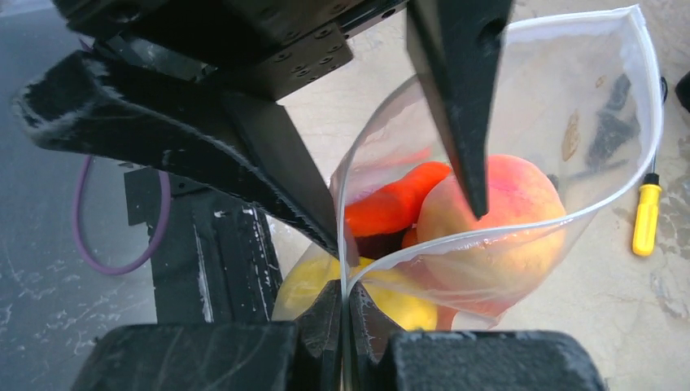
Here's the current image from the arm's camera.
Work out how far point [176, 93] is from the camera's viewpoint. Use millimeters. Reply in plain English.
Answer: From the lens, point [176, 93] is about 81 millimetres away.
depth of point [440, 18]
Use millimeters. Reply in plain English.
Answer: From the lens, point [440, 18] is about 78 millimetres away.
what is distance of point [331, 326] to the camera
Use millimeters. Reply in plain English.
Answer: The camera is separated from point [331, 326] by 89 millimetres.
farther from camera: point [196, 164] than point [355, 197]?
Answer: Nope
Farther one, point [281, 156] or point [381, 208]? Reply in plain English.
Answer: Of point [281, 156] and point [381, 208], the one with the larger depth is point [381, 208].
